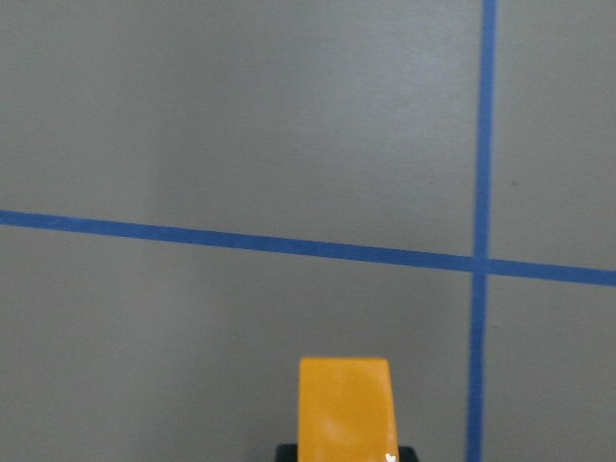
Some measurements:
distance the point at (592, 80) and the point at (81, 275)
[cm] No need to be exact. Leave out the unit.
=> 37
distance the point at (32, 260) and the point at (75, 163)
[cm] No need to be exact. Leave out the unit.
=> 7
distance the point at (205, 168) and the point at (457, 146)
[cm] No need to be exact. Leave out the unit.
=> 17
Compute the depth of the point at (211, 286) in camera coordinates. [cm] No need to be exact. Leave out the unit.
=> 29
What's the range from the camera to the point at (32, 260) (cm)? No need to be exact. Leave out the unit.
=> 30
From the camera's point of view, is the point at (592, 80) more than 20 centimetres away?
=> yes
